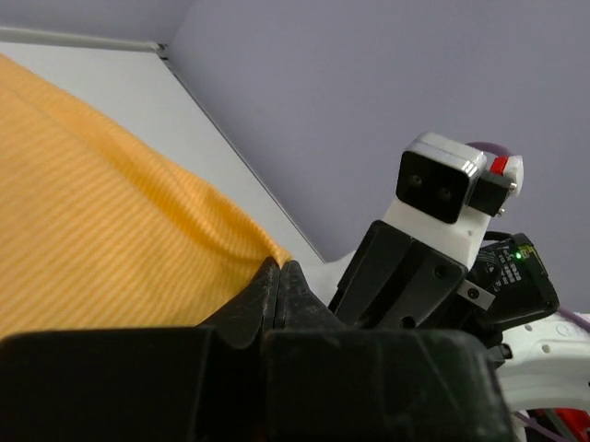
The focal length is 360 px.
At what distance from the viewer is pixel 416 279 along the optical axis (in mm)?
198

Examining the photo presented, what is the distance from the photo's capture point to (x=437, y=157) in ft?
0.65

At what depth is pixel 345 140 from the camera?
2.357 feet

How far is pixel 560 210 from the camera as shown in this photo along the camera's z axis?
1.987 ft

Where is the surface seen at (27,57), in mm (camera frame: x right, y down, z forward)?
(-388, -241, 520)

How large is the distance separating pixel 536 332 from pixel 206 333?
1.222 ft

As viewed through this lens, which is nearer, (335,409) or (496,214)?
(335,409)

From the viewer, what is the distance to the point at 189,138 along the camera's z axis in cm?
67.7

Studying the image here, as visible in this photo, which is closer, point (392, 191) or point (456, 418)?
point (456, 418)

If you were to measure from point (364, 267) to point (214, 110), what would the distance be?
70.5 cm

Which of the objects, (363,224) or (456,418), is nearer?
(456,418)

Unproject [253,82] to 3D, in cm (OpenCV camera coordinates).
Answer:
(-9.2, -29.7, 75.8)

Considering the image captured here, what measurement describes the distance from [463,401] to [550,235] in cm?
72.7

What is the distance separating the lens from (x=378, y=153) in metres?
0.70

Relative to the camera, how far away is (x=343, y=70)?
2.225ft

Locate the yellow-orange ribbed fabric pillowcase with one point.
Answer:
(102, 211)

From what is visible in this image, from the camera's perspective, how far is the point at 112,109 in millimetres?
580

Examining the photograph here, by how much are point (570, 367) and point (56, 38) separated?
812 millimetres
